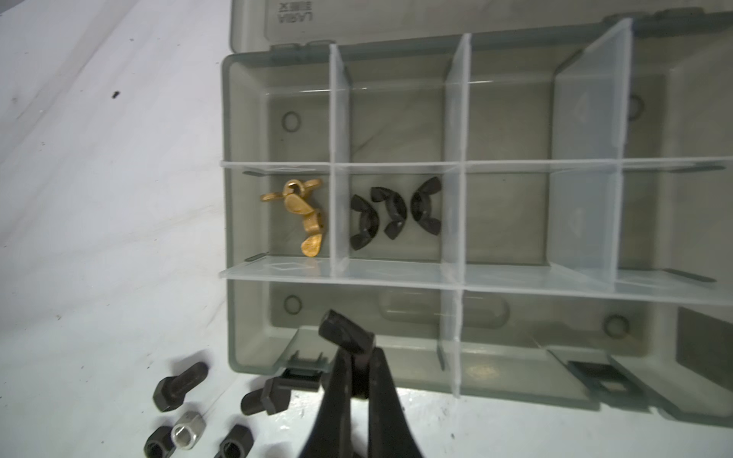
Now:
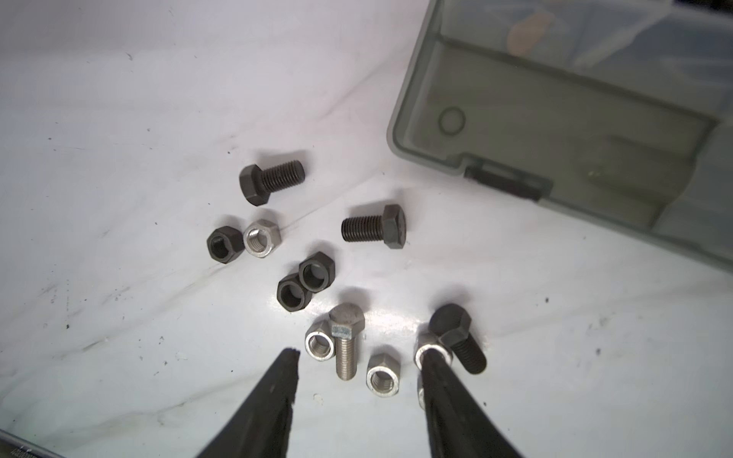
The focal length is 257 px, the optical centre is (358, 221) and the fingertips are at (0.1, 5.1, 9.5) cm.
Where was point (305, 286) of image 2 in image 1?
out of view
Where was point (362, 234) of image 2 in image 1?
[255, 408]
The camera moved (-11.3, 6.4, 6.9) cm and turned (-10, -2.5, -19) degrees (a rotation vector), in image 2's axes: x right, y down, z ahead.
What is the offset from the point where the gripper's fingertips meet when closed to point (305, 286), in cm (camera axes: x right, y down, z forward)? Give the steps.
Match in image 1: out of view, so can't triangulate
Depth by eye ≈ 18.3 cm
Right of the camera ≈ -3.8 cm
Down from the camera ≈ 4.4 cm
From the fingertips = (right, down, depth) − fingertips = (-3.8, 4.4, 18.3) − (0.1, 5.1, 9.5) = (-3.9, -0.7, 8.8) cm
Between the fingers? no
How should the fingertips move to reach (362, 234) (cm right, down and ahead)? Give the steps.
Match in image 1: (255, 408)
Lens distortion: small
Corrected for the turn = (255, 408) rotated by (10, 2.5, 19) degrees = (234, 309)
Shift in x = 234 − 362 = -128 px
Pixels from centre = 234 − 358 = -124 px
Depth = (focal length × move right − pixels from centre × move ahead) ÷ shift = (257 × (-11.3) − (-124) × 6.9) ÷ (-128) = (-2904.1 − (-855.6)) ÷ (-128) = -2048.5 ÷ (-128) = 16.0 cm
Right of the camera = (x − centre x) × depth ÷ focal length = (362 − 358) × 16.0 ÷ 257 = 0.2 cm
Down from the camera = (y − centre y) × depth ÷ focal length = (234 − 221) × 16.0 ÷ 257 = 0.8 cm
From the fingertips = (right, down, depth) − fingertips = (0.2, 0.8, 16.0) − (0.1, 5.1, 9.5) = (0.1, -4.3, 6.5) cm
Between the fingers? no
